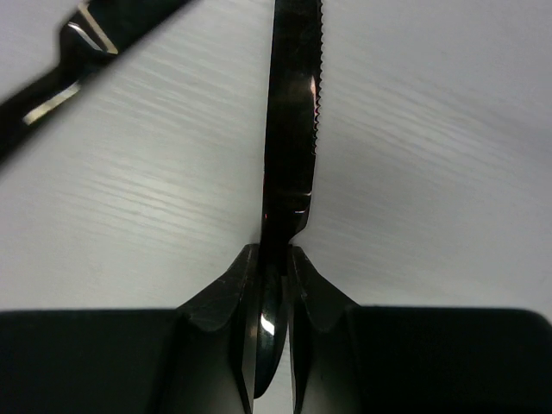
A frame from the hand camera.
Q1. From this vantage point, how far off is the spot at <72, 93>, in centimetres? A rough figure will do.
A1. Approximately 12 cm.

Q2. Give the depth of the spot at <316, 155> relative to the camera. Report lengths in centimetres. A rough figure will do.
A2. Approximately 13 cm.

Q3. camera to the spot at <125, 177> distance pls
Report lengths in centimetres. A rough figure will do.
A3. Approximately 13 cm.

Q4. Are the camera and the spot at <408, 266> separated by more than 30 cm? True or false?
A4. False.

